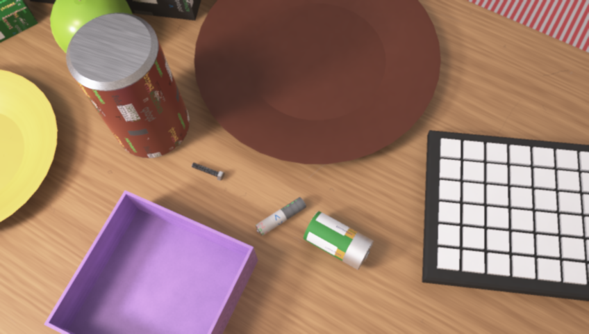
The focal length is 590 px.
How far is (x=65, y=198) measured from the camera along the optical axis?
0.502m

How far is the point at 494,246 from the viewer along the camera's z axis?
0.456 metres

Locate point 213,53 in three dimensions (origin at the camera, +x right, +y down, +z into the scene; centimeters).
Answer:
(-7.5, -10.5, 54.1)

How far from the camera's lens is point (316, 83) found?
0.535 metres

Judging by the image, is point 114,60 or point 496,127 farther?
point 496,127

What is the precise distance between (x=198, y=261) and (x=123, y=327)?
75 mm

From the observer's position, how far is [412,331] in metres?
0.449

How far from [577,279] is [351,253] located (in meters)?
0.172

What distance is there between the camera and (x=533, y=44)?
0.549 m

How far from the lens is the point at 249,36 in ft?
1.824

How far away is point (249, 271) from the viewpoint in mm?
461

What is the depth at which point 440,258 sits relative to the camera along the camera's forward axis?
454 mm

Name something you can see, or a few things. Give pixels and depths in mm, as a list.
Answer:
- plate [317, 74]: 539 mm
- battery [338, 240]: 453 mm
- bolt [209, 171]: 501 mm
- tray [154, 276]: 469 mm

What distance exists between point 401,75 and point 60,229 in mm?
324

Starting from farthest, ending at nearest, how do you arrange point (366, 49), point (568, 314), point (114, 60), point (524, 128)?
point (366, 49) > point (524, 128) > point (568, 314) > point (114, 60)

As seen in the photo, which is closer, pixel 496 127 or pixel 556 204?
pixel 556 204

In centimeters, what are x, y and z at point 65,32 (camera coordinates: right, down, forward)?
(-19.7, -11.5, 50.4)

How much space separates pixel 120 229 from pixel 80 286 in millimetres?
54
